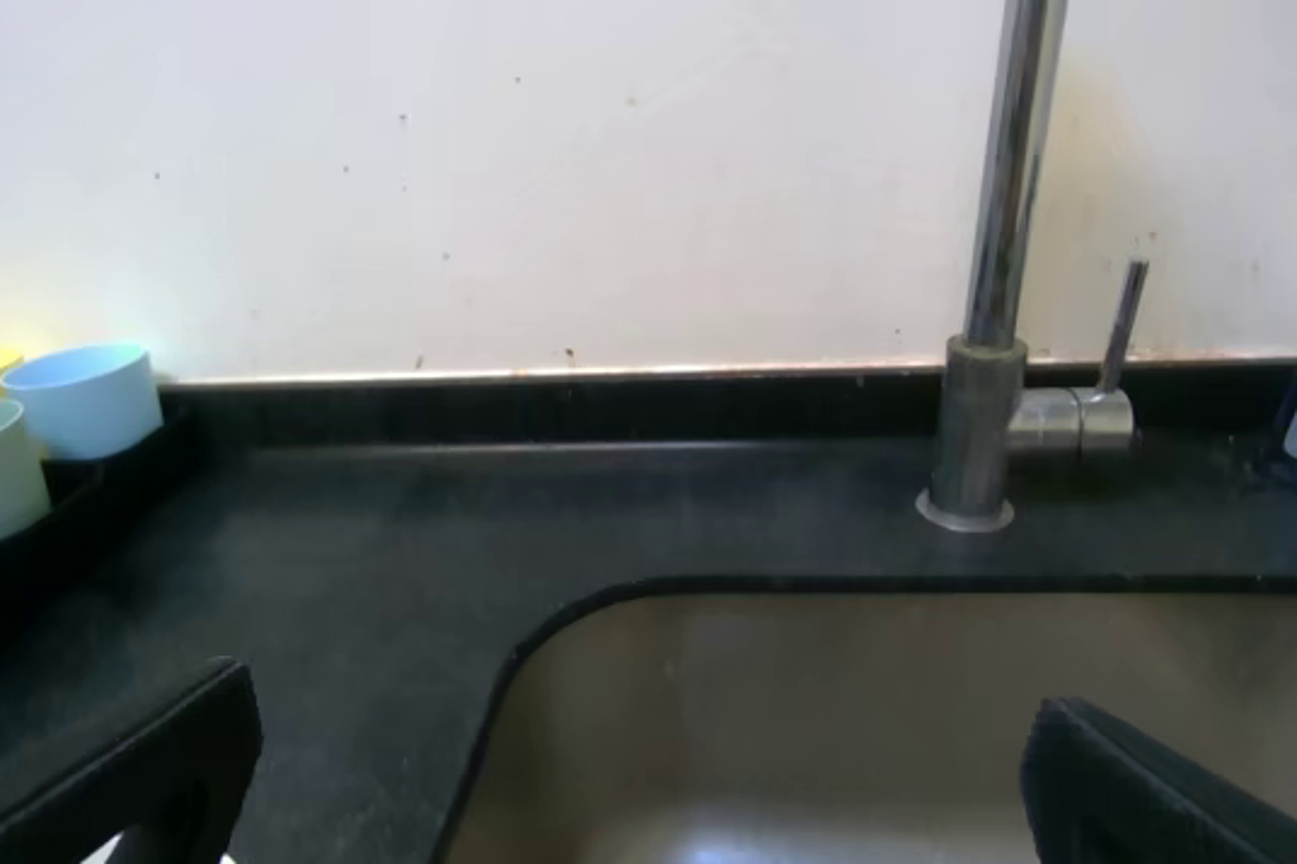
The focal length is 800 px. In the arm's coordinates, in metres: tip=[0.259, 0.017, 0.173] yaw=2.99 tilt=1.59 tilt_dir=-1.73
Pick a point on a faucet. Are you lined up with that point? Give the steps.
Faucet: at (1000, 419)
Spot straight below the gripper: below the picture
Gap right in the picture ≈ 0.164 m
Gap up in the picture ≈ 0.286 m
Picture right, in the arm's axes = (cos(yaw), sin(yaw)) = (cos(2.99), sin(2.99)) = (-0.989, 0.151)
Picture up, in the arm's axes = (-sin(yaw), cos(yaw)) = (-0.151, -0.989)
Move = gap right × picture right + gap up × picture up = 0.164 × (-0.989, 0.151) + 0.286 × (-0.151, -0.989) = (-0.205, -0.258) m
New position = tip + move = (0.259, 0.017) + (-0.205, -0.258) = (0.054, -0.241) m
Length of the move = √((-0.205)² + (-0.258)²) = 0.330 m
Lined up (within 0.02 m)? 0.330 ≥ 0.02, so no
